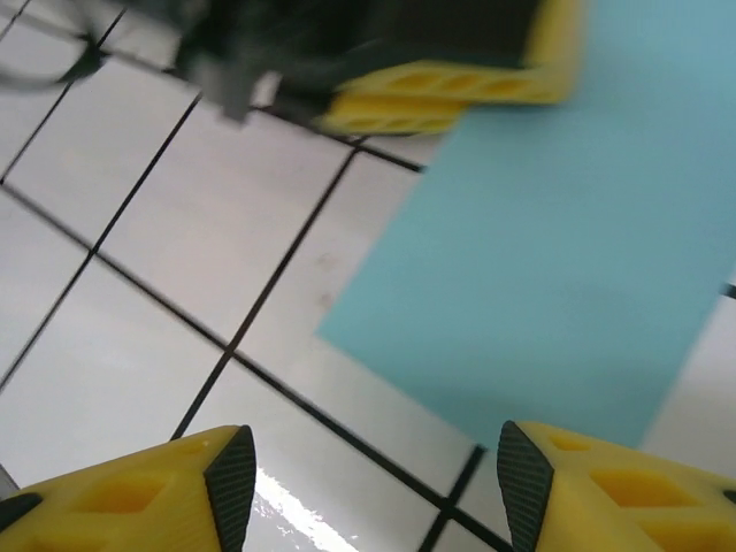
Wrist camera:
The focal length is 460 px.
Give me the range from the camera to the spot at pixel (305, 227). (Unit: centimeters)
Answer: about 18.8cm
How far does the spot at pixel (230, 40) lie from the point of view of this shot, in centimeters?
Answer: about 9.4cm
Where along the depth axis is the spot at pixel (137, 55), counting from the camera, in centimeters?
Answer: about 26.0cm
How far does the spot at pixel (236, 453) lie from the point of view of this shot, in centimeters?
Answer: about 8.4cm
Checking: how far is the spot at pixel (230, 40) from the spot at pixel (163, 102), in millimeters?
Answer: about 172mm
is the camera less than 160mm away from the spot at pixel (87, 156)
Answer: nope
